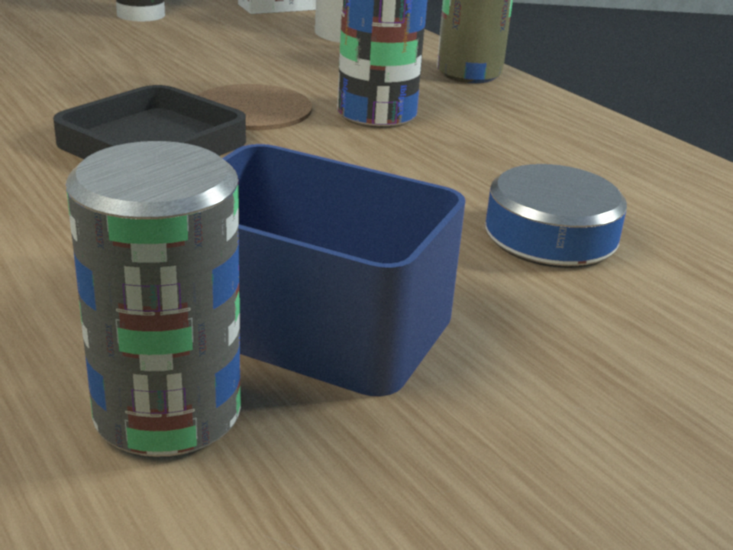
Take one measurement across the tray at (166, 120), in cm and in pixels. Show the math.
True span ≈ 13.6 cm
Edges: (53, 124), (245, 118)
Span in the image = √((245 - 53)² + (124 - 118)²) = 192 px
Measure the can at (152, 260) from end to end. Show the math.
True span ≈ 13.2 cm
Edges: (151, 141), (155, 456)
Span in the image = √((155 - 151)² + (456 - 141)²) = 315 px
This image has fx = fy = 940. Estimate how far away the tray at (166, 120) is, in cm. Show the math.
Distance = focal length · true span / span in the image = 940 · 13.6 / 192 = 66.6 cm
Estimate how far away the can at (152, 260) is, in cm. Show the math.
Distance = focal length · true span / span in the image = 940 · 13.2 / 315 = 39.4 cm
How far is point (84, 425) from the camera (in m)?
0.42
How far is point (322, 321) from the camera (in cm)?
44.0
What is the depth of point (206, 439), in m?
0.40
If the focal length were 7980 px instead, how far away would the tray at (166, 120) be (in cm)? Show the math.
Distance = focal length · true span / span in the image = 7980 · 13.6 / 192 = 565.2 cm
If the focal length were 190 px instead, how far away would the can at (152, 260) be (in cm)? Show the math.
Distance = focal length · true span / span in the image = 190 · 13.2 / 315 = 8.0 cm
